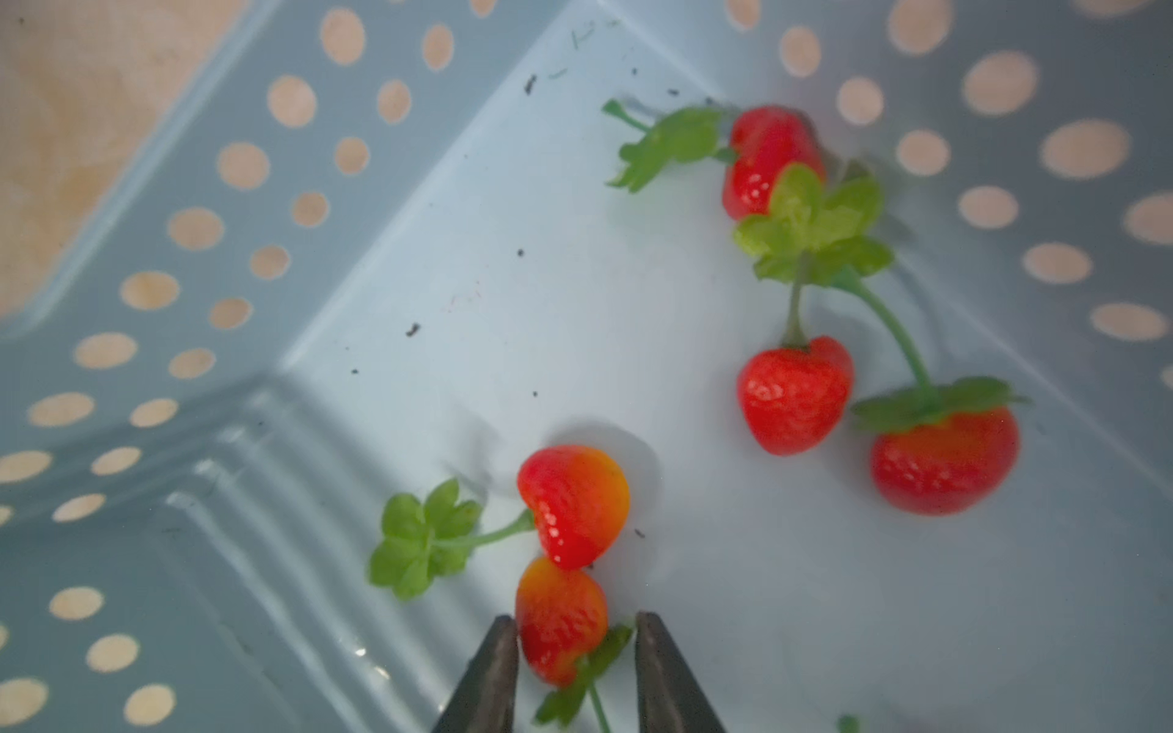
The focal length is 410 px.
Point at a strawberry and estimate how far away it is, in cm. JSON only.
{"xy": [572, 484], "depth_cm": 9.1}
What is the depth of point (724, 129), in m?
0.099
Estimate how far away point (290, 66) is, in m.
0.079
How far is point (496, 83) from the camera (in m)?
0.110
